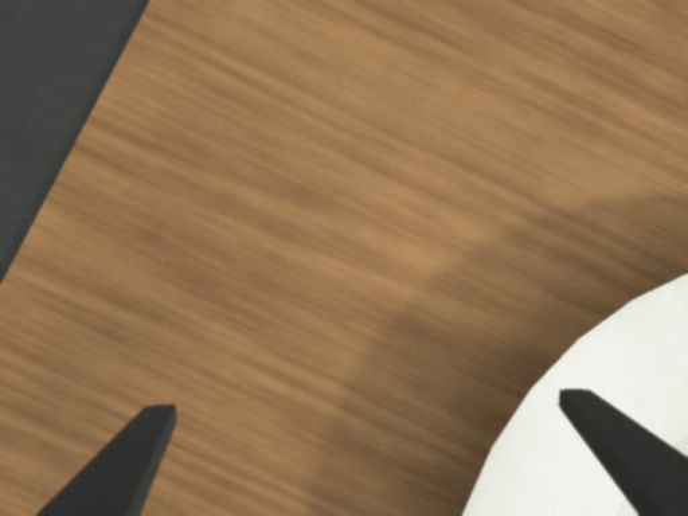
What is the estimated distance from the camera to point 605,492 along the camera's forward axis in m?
0.20

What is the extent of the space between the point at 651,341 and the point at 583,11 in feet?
0.37

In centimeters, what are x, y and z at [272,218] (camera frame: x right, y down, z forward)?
(-2.3, -1.3, 20.1)

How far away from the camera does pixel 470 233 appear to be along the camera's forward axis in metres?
0.20

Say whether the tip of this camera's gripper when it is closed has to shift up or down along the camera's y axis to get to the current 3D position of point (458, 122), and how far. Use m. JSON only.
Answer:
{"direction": "up", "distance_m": 0.077}

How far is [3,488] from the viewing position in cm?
19.1

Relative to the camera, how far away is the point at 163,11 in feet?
0.67

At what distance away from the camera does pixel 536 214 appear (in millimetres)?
206

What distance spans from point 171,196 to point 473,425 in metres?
0.12

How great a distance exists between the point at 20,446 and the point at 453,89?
0.18 metres

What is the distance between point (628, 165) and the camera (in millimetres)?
209

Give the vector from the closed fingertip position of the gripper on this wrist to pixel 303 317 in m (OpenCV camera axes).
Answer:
(-0.019, -0.013, 0.063)

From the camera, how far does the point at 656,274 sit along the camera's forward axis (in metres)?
0.21

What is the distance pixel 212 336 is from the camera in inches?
7.79

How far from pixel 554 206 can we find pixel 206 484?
0.14 m

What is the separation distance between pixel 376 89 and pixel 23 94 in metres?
0.11

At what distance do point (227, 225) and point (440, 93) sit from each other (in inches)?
3.23

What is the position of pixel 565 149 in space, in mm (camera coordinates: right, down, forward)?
(74, -36, 208)

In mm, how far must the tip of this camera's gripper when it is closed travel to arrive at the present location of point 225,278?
80

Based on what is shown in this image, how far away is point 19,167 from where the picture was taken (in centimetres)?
19.9

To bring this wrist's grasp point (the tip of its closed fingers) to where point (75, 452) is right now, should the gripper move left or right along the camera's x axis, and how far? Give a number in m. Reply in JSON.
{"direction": "left", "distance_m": 0.089}

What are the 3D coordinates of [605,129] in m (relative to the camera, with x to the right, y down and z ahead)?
(0.088, -0.043, 0.209)
